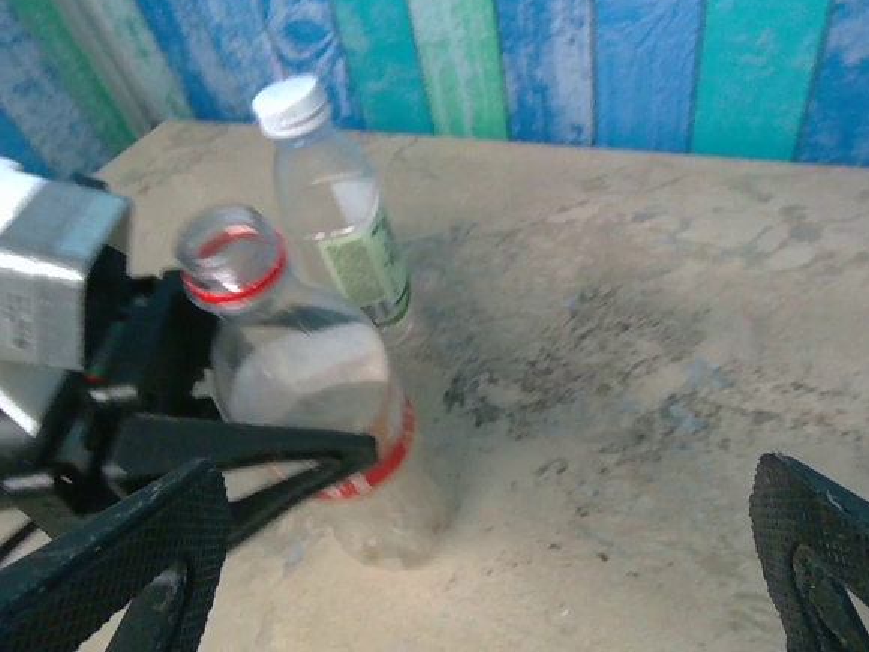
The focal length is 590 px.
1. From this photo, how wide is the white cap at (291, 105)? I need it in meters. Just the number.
0.039
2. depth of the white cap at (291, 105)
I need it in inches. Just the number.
12.5
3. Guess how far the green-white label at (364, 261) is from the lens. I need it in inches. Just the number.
15.1
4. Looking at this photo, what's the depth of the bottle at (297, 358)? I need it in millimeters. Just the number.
204
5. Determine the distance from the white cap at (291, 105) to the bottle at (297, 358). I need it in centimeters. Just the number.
17.2
